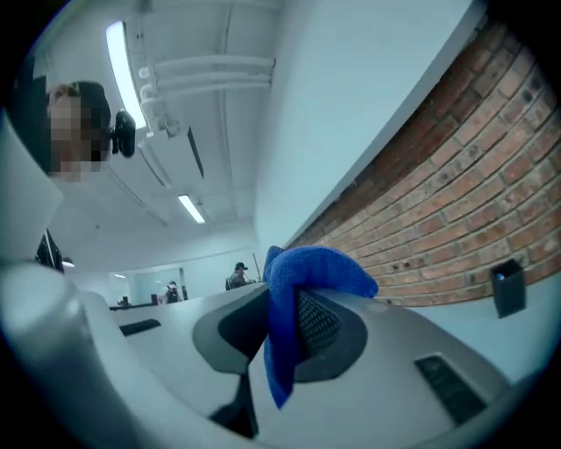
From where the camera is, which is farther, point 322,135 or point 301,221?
point 301,221

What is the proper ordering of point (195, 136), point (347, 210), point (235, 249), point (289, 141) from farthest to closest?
point (235, 249) → point (195, 136) → point (289, 141) → point (347, 210)

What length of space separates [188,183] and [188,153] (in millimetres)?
636

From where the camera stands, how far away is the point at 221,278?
346.7 centimetres

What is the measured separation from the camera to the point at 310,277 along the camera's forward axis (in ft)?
0.300

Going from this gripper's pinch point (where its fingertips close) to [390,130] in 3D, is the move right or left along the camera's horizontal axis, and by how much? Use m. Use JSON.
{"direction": "right", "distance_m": 0.381}

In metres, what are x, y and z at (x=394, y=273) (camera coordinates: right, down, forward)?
(0.530, 0.254, 0.490)

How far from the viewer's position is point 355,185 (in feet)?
2.119

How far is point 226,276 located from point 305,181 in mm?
3741

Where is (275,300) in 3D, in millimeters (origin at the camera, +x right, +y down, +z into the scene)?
(-5, 58, 86)

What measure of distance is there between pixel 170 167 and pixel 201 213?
5.685 ft

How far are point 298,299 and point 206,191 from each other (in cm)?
336.0

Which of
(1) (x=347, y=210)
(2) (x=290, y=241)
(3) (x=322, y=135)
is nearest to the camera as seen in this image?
(3) (x=322, y=135)

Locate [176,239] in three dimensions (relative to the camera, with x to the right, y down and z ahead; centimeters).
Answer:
(-334.0, 64.1, 348.5)

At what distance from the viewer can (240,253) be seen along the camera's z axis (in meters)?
3.861

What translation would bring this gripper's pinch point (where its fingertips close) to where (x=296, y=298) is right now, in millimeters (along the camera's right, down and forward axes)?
(17, 6, -17)

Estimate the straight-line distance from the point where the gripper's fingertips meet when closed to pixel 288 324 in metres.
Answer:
0.036

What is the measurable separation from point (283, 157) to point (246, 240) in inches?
132.77

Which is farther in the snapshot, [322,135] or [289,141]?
[289,141]

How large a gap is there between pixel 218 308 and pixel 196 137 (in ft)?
8.329

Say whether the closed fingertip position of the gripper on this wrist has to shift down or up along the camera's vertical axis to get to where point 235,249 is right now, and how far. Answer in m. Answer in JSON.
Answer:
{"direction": "down", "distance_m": 0.867}

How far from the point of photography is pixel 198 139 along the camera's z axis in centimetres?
175.8

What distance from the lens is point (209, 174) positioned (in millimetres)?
2457

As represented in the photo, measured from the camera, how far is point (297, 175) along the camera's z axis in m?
0.946

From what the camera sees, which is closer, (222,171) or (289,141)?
(289,141)

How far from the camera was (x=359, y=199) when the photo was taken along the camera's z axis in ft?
2.100

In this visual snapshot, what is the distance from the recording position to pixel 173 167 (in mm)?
1504
